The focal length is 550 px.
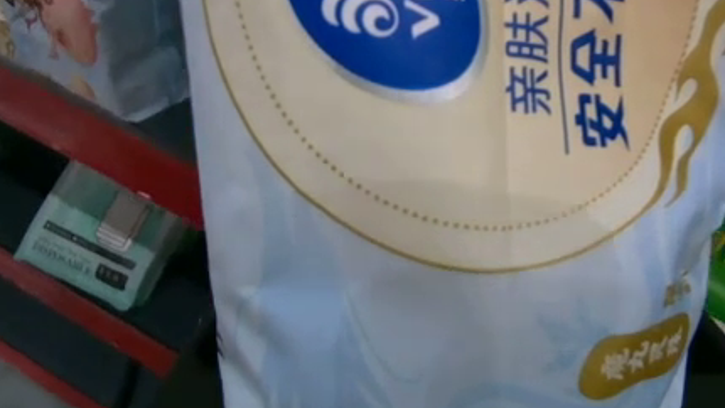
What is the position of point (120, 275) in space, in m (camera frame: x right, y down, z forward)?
(-0.318, 0.096, 0.747)

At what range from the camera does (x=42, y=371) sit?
1.206 m

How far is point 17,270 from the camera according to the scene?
0.797 m

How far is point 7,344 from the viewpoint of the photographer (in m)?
1.243

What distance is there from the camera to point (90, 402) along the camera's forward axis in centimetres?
114.2

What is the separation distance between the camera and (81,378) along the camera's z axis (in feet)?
3.744

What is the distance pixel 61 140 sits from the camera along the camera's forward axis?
1.413 ft

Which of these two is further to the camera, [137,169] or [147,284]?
[147,284]

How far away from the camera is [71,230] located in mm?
759

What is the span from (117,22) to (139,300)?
0.500 metres

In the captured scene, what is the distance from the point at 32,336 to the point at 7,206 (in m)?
0.473

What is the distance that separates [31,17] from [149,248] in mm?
428

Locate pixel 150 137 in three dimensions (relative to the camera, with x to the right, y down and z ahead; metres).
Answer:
(-0.149, -0.047, 0.404)

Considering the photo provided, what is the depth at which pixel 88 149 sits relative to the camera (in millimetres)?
422

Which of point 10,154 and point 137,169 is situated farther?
point 10,154

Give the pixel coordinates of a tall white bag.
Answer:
(467, 174)

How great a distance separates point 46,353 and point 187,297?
1.963ft

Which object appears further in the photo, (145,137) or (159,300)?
(159,300)
